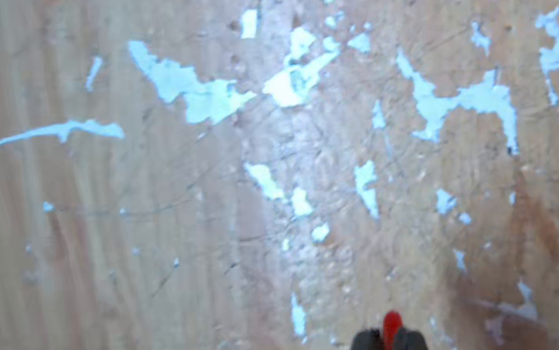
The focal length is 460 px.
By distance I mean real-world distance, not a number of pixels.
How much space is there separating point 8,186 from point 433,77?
0.140 m

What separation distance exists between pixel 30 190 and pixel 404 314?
0.122 m

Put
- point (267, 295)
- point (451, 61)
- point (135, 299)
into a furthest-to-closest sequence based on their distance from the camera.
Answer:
point (135, 299)
point (267, 295)
point (451, 61)

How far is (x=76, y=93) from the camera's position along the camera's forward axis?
15.3 centimetres

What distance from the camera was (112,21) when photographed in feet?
0.463

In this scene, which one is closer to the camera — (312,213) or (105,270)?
(312,213)

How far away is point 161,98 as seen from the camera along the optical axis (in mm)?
141

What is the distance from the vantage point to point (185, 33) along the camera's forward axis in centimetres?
13.2

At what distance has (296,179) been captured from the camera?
128mm

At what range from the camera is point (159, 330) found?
0.163 metres

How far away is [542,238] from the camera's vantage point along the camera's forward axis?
0.102 metres

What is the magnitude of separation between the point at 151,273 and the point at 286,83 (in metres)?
0.072

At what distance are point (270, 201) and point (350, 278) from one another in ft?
0.096

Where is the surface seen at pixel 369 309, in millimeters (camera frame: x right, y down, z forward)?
(25, 33, 129)

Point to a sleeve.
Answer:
(390,324)

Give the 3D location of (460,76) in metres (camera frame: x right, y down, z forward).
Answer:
(0.042, -0.021, 0.101)

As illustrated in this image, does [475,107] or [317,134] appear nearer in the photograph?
[475,107]

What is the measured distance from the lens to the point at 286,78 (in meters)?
0.122
